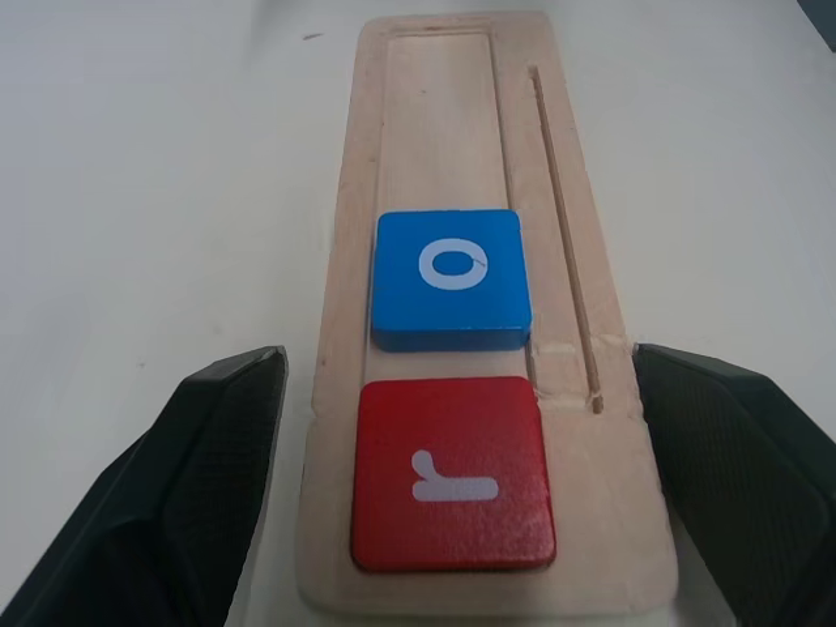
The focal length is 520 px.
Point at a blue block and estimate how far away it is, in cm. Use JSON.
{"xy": [451, 284], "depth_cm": 10.0}
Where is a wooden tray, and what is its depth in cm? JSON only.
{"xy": [463, 124], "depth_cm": 13.4}
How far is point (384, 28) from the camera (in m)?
0.160
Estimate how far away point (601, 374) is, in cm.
9.2
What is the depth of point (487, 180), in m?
0.123
